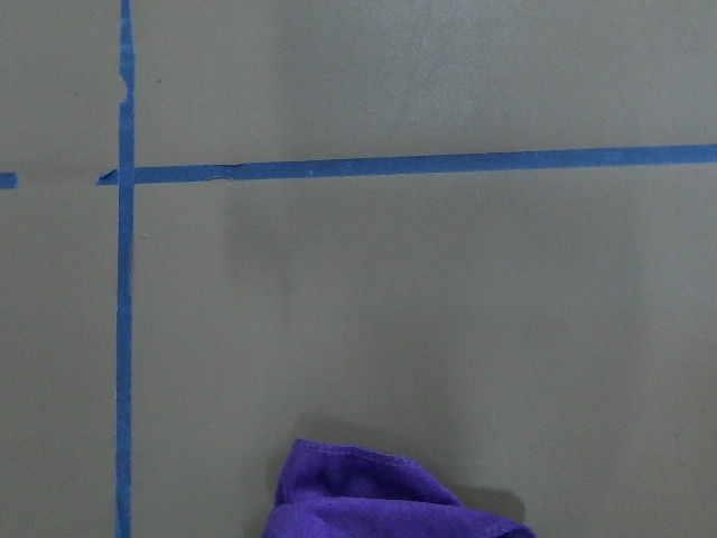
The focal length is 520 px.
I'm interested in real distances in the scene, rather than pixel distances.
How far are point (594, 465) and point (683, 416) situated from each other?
0.054 meters

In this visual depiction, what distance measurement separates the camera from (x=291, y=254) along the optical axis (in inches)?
11.82

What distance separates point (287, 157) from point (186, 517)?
218mm

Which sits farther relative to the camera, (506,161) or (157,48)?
(157,48)

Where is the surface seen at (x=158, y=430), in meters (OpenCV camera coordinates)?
(-0.119, 0.096, 0.305)

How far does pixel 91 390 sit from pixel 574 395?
279 mm

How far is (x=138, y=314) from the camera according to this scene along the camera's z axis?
0.309 metres

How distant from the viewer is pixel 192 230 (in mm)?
307

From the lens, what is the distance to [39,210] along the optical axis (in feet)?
1.041

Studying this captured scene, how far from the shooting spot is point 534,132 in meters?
0.288

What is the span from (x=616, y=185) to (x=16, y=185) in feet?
1.163

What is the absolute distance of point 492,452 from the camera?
286mm

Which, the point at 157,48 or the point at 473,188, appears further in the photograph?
the point at 157,48

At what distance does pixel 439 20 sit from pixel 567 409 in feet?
0.750

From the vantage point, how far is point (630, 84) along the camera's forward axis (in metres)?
0.283

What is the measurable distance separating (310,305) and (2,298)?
7.59 inches

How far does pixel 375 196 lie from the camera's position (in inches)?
11.66

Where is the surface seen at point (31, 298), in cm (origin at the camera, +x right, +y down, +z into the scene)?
(-20.1, 1.9, 31.6)

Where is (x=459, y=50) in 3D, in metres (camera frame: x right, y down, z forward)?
(0.057, -0.123, 0.294)

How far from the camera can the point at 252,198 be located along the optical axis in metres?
0.304
